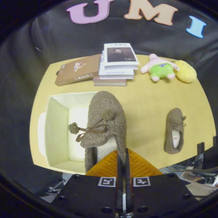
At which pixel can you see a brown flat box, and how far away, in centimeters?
[77, 70], 50.1 centimeters

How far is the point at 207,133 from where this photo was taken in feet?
1.124

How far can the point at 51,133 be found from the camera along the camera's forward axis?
11.82 inches

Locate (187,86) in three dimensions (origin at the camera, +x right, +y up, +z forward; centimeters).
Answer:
(50.8, 17.9, 48.7)

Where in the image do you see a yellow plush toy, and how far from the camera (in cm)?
(186, 72), 43.2 cm

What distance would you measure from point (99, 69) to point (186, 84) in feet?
1.843

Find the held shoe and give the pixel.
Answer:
[105,121]

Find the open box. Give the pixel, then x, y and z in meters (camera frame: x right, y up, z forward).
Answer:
(57,127), at (-0.206, -0.078, 0.348)

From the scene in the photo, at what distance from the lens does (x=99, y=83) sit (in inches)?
19.43

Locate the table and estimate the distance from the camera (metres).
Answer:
(146, 100), 0.467 metres

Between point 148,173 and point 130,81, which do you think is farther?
point 130,81

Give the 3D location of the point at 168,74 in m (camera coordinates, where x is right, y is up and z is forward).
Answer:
(0.304, 0.217, 0.426)

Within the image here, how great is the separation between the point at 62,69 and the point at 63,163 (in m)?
0.607

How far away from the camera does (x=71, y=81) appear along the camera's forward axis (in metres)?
0.511

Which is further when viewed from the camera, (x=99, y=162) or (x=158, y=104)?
(x=158, y=104)

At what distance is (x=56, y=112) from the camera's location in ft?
1.166

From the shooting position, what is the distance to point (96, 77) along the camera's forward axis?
0.484 metres

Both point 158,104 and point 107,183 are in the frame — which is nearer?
point 107,183

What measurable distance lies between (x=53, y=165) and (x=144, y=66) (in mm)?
706

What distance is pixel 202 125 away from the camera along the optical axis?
371 mm

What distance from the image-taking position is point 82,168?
0.272 metres

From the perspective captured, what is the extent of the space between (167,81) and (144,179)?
2.020 feet
